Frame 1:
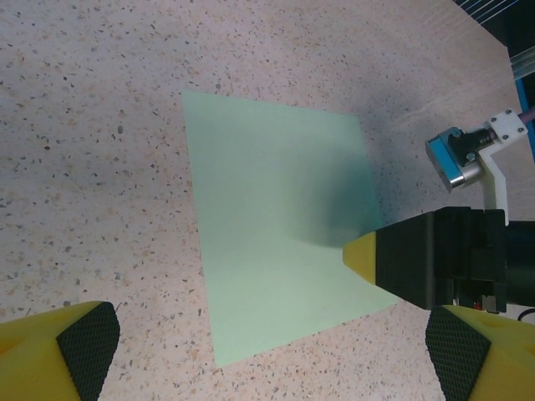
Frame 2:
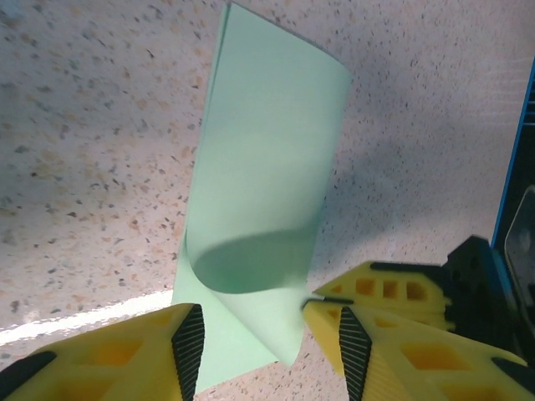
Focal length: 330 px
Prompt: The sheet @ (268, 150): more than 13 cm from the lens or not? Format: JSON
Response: {"value": true}

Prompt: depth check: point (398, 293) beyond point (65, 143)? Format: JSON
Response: {"value": true}

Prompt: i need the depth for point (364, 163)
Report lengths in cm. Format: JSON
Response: {"value_cm": 23.9}

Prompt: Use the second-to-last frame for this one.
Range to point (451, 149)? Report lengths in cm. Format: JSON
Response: {"value_cm": 23.1}

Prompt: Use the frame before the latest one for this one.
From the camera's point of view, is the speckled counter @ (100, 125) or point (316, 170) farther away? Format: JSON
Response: {"value": "point (316, 170)"}

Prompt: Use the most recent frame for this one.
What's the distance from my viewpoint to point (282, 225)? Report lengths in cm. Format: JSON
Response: {"value_cm": 19.3}

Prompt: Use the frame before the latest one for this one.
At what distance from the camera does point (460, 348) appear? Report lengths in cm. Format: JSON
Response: {"value_cm": 7.7}

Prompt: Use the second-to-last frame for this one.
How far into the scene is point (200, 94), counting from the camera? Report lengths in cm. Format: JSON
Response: {"value_cm": 24.2}

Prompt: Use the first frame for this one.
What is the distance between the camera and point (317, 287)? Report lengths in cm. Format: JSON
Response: {"value_cm": 25.9}

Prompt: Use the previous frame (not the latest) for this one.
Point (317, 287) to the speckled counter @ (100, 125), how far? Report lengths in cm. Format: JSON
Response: {"value_cm": 19.3}

